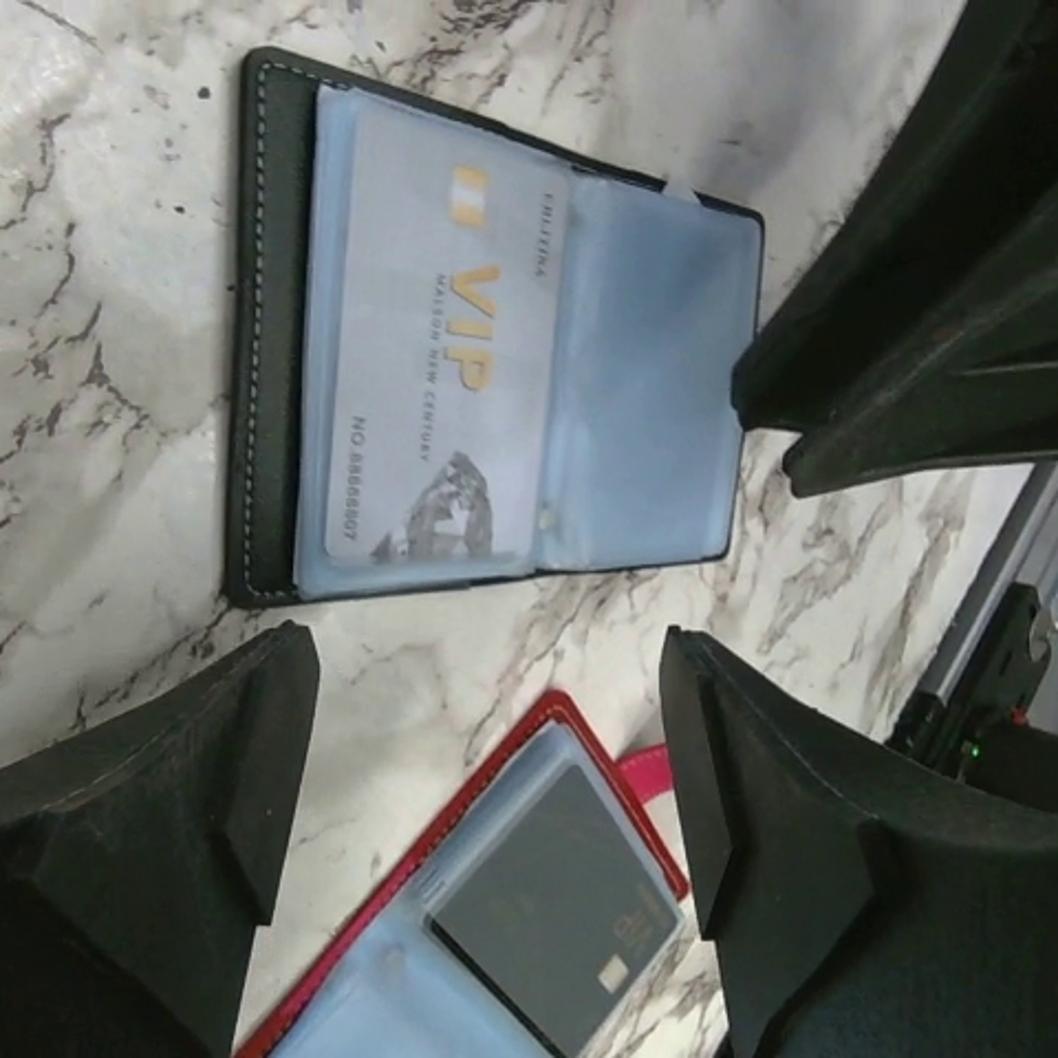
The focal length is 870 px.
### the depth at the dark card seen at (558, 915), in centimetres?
23.2 cm.

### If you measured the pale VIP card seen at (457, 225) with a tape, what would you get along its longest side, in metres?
0.089 m.

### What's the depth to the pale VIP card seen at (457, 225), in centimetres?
17.8 cm.

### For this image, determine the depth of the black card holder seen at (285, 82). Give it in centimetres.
15.5 cm.

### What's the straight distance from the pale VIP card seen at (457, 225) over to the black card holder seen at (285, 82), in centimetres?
4.1 cm.

